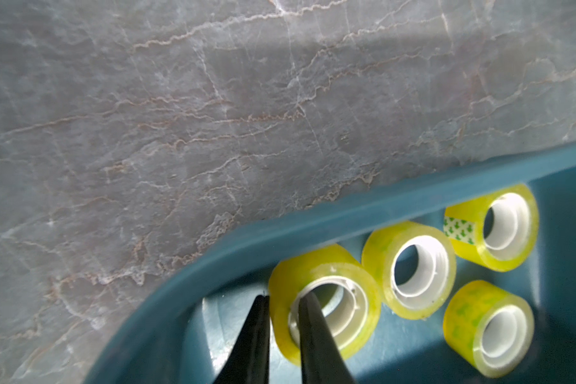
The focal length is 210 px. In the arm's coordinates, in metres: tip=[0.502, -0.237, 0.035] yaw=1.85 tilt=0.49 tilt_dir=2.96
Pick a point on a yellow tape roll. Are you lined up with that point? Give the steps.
Yellow tape roll: pixel (414, 299)
Going straight down, the gripper lands at: (281, 307)
Offset right in the picture ≈ 0.075 m
Offset up in the picture ≈ -0.009 m (measured parallel to the ground, though from here the point appears above the landing spot)
Picture right, in the arm's axes = (cos(yaw), sin(yaw)) = (cos(1.85), sin(1.85)) = (-0.276, 0.961)
Picture up, in the arm's axes = (-sin(yaw), cos(yaw)) = (-0.961, -0.276)
Move = offset right · picture right + offset up · picture up = 0.075 · (-0.276, 0.961) + (-0.009) · (-0.961, -0.276) = (-0.012, 0.075) m
Target = tip + move = (0.502, -0.237) + (-0.012, 0.075) = (0.490, -0.162) m
Distance to move = √((-0.012)² + 0.075²) = 0.076 m
Lined up (within 0.02 m)? 0.076 ≥ 0.02, so no
